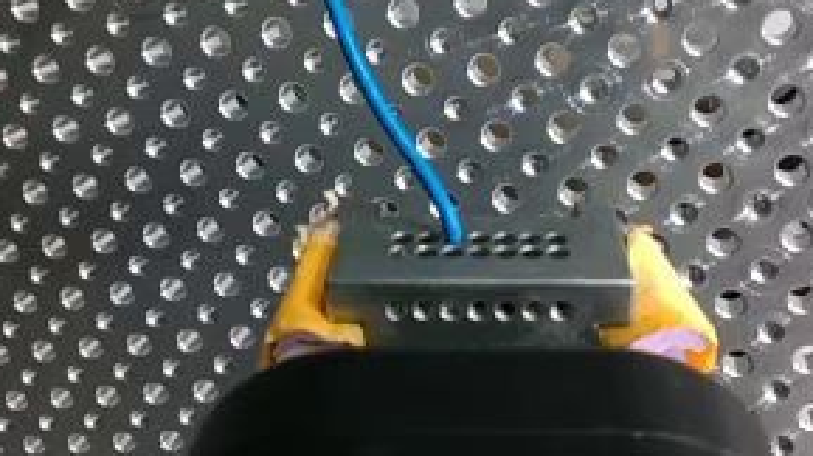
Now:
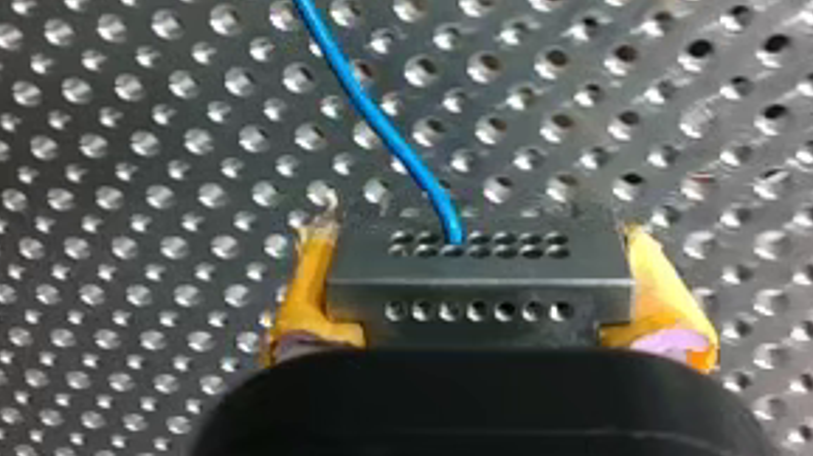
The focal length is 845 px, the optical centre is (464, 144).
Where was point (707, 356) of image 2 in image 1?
on the gripper
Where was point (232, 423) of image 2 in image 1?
on the gripper
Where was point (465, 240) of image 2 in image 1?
on the gripper
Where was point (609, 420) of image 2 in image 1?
on the gripper
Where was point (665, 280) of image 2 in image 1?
on the gripper
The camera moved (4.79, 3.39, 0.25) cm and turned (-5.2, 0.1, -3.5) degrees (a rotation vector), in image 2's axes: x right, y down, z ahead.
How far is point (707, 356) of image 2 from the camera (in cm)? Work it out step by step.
Match in image 1: it moves with the camera, so can't triangulate
Depth by eye ≈ 11.7 cm
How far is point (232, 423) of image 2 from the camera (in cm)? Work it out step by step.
Match in image 1: it moves with the camera, so can't triangulate
Depth by eye ≈ 8.0 cm
